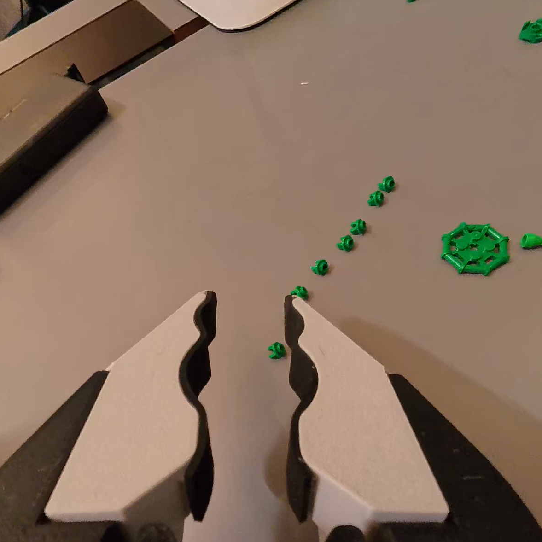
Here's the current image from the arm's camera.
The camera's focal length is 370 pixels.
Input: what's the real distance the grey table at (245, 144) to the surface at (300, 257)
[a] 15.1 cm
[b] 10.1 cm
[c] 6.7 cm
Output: b
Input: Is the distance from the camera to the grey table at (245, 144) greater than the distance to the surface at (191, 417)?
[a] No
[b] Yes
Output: b
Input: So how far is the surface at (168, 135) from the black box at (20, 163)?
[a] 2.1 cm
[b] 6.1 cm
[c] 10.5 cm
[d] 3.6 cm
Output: c
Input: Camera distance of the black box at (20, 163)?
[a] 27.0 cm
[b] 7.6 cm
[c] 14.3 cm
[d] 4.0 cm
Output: a
